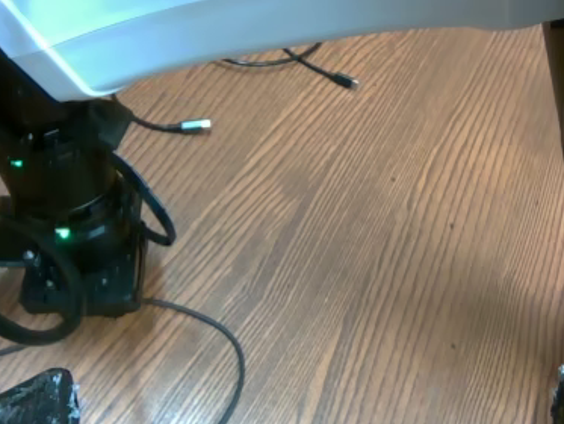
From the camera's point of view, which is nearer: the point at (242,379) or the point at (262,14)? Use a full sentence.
Of the point at (242,379) and the point at (262,14), the one in front from the camera's view is the point at (262,14).

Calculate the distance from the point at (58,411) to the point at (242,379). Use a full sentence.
A string stretched from the point at (58,411) to the point at (242,379) would measure 321 mm.

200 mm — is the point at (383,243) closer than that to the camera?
No.

